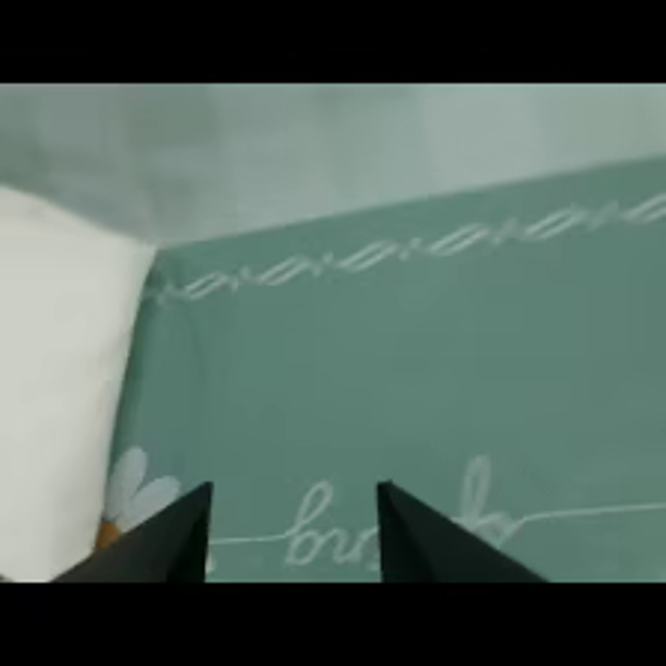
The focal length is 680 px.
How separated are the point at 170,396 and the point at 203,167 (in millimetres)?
99

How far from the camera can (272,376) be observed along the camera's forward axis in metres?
0.287

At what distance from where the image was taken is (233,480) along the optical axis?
0.299 m

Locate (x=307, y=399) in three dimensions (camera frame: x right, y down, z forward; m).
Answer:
(0.008, 0.012, 0.284)

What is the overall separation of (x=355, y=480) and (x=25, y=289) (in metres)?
0.169

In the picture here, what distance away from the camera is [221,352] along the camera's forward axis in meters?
0.292

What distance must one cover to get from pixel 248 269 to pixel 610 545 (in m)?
0.178

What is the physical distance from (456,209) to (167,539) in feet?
0.575

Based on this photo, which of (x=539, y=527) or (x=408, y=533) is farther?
(x=539, y=527)

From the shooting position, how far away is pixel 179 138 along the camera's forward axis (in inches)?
11.21

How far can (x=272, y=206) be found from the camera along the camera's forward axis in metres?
0.279

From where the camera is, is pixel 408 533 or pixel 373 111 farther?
pixel 373 111

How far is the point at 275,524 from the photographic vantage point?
0.297 meters

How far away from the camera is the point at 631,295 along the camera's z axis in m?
0.249

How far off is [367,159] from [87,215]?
4.87 inches

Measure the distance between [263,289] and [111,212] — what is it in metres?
0.076

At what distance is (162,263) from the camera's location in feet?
0.965

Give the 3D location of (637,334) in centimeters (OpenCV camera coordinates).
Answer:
(12.7, -1.3, 25.0)

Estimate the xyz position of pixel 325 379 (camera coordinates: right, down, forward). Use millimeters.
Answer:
(15, 3, 281)

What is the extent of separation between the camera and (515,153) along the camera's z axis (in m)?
0.257
